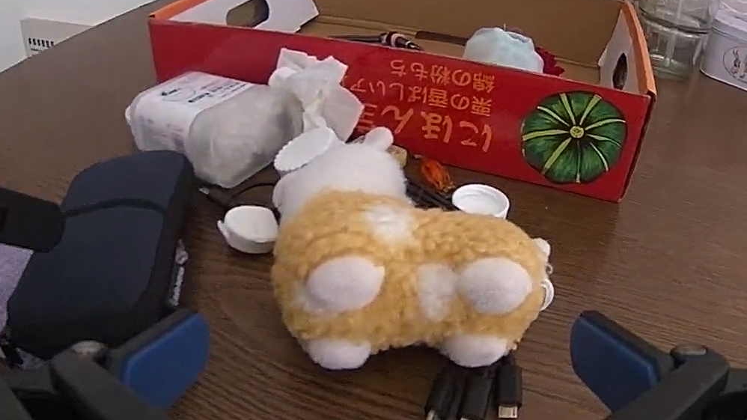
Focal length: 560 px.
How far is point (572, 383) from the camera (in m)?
0.207
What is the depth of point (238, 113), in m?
0.300
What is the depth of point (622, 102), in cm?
28.1
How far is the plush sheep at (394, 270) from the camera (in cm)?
20.9
